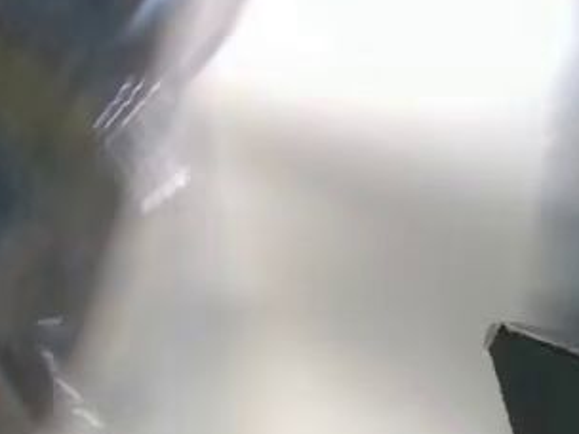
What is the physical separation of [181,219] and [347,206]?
0.046 meters

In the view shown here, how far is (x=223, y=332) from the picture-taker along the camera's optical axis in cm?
17.7

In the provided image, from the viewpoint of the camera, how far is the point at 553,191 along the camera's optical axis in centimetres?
23.1

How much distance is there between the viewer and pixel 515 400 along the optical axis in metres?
0.100

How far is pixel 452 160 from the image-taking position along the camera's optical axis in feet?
0.729

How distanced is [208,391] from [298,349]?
25 mm

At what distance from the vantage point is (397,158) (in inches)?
8.49

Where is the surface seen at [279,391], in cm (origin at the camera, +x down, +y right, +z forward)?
(4.2, -0.3, 17.7)

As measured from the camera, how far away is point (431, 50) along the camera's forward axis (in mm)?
235

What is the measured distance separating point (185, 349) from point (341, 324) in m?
0.041

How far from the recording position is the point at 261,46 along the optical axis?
0.213m

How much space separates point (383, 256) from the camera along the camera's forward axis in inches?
7.94

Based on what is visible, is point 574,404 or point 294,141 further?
point 294,141

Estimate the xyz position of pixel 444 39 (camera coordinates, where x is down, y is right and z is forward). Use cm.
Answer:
(-5.2, 4.5, 23.9)

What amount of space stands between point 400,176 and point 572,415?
132 mm

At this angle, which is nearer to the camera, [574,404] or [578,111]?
[574,404]

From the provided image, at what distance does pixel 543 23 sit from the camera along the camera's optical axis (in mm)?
256

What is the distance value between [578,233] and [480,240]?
0.109 feet

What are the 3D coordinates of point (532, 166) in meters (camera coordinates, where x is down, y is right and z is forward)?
(-0.014, 0.069, 0.232)

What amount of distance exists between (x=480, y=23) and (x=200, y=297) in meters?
0.129
